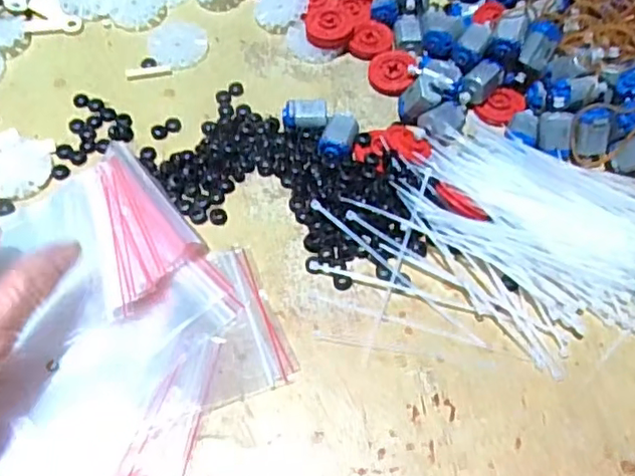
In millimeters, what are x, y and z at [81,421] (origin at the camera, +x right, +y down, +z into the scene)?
(-110, 85, 288)

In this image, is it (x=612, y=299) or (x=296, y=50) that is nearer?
(x=612, y=299)

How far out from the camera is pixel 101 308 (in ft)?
0.98

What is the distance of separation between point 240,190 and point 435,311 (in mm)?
132

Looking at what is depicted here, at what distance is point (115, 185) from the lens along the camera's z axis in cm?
33.7

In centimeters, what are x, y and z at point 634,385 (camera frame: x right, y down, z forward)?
(15.5, 7.2, 30.3)

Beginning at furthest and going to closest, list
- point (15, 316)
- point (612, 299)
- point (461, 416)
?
point (612, 299) > point (461, 416) > point (15, 316)

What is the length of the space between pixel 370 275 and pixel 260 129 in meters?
0.12

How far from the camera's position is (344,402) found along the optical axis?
29.8 cm

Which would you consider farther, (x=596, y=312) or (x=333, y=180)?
(x=333, y=180)

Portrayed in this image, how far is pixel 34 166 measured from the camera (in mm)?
364

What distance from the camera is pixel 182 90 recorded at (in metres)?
0.40

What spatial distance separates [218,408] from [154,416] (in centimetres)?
3.0

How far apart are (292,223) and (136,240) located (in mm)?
87

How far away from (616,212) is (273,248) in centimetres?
19.3

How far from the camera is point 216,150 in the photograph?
0.36 meters

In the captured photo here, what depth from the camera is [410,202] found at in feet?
1.11

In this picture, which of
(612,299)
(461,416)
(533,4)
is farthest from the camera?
(533,4)

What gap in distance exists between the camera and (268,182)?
366 millimetres

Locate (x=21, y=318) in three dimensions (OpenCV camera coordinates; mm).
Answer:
(-128, 35, 268)

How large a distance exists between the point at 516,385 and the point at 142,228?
0.21 m

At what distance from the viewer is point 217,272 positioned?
33.2 centimetres

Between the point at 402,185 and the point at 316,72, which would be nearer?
the point at 402,185
